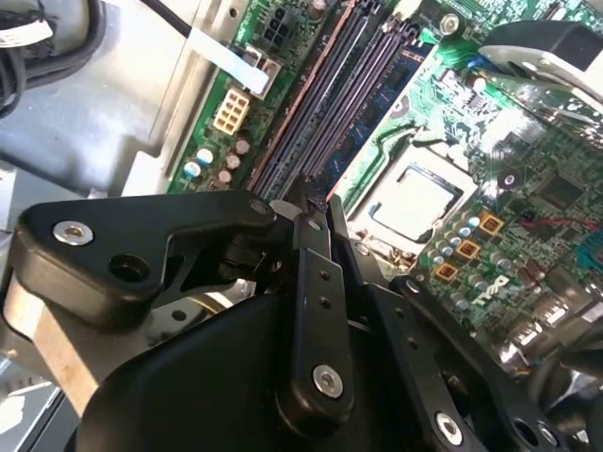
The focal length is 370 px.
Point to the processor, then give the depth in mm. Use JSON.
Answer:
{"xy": [414, 199], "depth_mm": 198}

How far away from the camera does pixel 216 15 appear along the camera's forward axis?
0.169 metres

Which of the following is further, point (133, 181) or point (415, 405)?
point (133, 181)

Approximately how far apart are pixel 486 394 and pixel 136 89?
19.7 cm

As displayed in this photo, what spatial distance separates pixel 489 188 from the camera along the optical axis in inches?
7.84

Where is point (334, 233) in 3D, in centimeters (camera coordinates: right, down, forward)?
(1.2, 0.3, 13.2)

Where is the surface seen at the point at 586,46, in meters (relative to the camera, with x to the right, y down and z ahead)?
(0.081, -0.051, 0.105)

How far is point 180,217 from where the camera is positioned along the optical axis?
0.088 m

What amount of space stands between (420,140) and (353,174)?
0.121 feet

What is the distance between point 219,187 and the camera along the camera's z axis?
19.2cm

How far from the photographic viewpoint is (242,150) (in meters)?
0.176

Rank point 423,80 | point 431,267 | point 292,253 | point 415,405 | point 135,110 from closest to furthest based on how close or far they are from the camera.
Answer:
point 415,405 < point 292,253 < point 423,80 < point 135,110 < point 431,267

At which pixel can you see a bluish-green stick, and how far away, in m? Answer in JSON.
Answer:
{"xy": [399, 72], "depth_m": 0.157}

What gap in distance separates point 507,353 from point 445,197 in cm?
13.2

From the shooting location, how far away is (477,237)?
0.213 metres

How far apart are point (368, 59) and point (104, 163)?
15.2 centimetres

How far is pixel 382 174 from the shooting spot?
0.193m

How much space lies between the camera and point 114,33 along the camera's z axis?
0.582 feet

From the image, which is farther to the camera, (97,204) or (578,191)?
(578,191)
